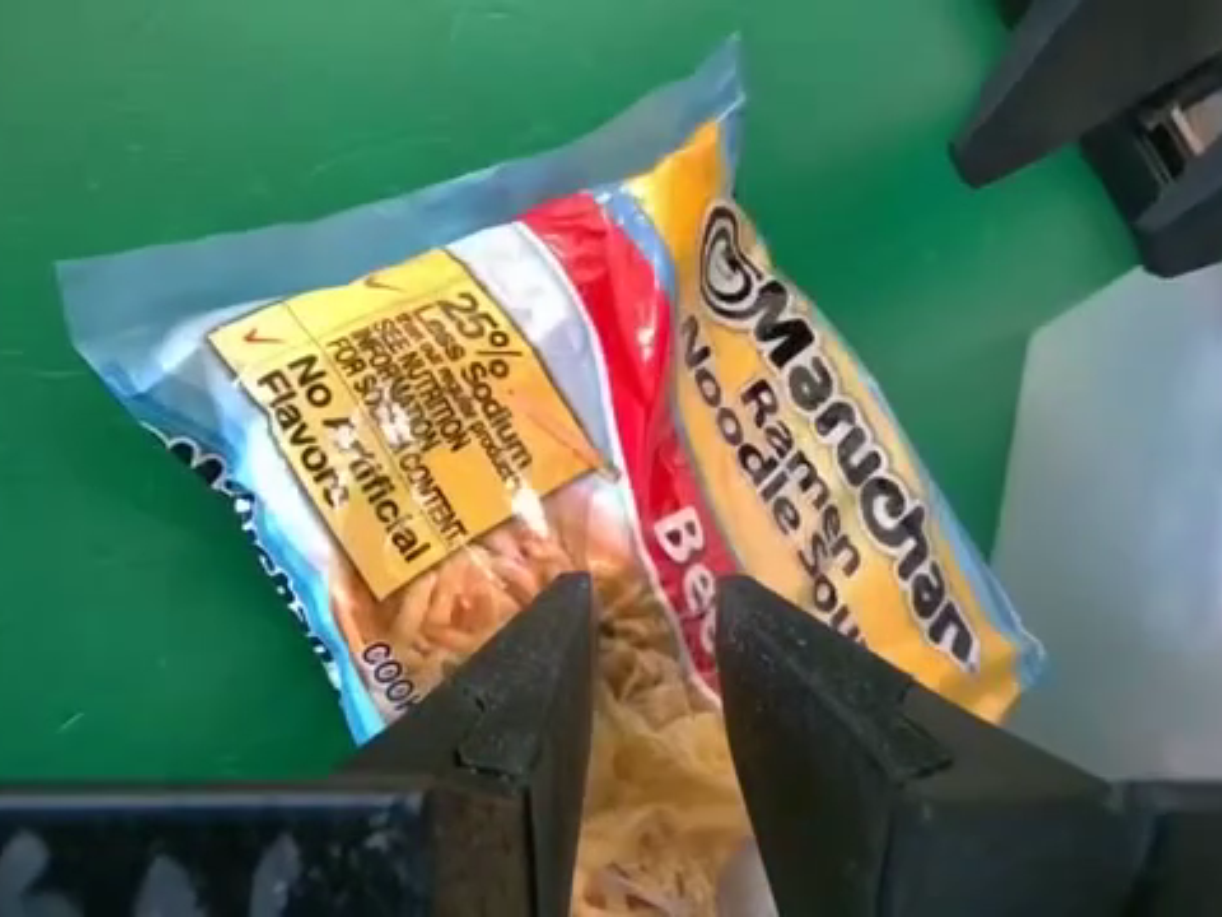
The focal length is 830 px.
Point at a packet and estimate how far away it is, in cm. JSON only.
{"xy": [502, 380], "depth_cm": 10.1}
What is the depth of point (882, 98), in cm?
24.4
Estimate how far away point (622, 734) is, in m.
0.102
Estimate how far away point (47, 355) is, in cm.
10.5
